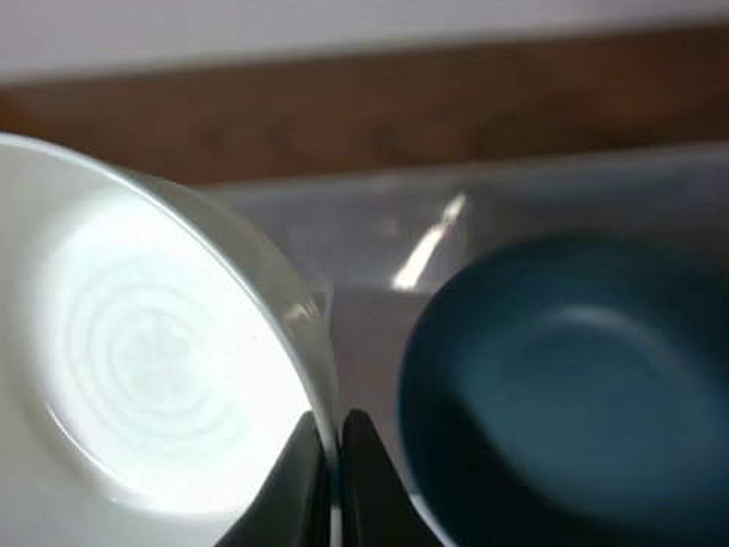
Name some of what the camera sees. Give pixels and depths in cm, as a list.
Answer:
- blue bowl (593, 397): 27.3 cm

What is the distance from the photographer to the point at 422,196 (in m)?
0.395

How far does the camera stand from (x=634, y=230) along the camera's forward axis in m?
0.334

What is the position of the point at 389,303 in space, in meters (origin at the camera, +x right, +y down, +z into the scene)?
(0.018, 0.022, 0.371)

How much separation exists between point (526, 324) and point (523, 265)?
41 mm

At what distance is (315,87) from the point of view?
474 millimetres

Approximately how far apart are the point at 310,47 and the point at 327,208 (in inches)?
7.28

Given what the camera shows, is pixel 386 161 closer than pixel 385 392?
No

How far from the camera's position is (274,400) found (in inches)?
4.91

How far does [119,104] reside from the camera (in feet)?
1.902

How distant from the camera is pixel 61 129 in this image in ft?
1.990

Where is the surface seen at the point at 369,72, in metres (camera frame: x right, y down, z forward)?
(0.004, -0.187, 0.457)

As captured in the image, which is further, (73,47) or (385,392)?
(73,47)

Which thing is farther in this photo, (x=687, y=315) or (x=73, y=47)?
(x=73, y=47)

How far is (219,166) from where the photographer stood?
484mm

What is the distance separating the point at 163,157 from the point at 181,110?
60mm

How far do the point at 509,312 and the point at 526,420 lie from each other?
61 mm

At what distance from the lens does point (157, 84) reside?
566mm
